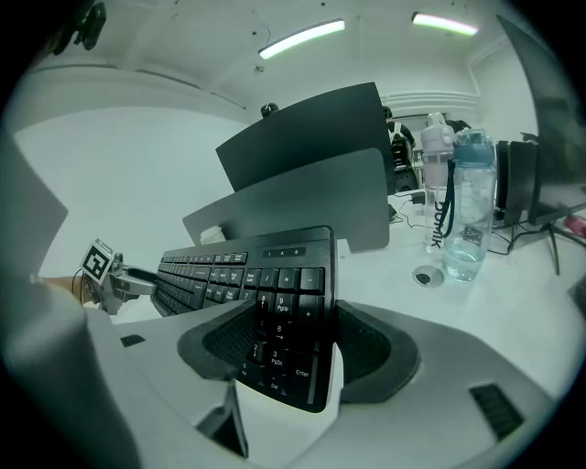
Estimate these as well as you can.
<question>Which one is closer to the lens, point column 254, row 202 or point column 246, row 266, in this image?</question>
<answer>point column 246, row 266</answer>
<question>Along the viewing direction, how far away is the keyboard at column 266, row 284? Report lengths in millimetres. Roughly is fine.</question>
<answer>109 millimetres</answer>
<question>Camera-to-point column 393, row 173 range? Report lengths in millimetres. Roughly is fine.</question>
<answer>383 millimetres</answer>
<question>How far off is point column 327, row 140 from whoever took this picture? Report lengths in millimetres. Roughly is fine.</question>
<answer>383 millimetres</answer>
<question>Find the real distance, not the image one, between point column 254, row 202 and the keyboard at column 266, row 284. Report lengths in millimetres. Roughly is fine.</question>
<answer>319 millimetres</answer>
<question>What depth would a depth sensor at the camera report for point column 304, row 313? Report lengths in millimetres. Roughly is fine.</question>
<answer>94 millimetres</answer>
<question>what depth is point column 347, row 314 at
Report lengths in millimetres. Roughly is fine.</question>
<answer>82 millimetres</answer>
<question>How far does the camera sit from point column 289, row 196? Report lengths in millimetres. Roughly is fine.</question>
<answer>343 millimetres</answer>
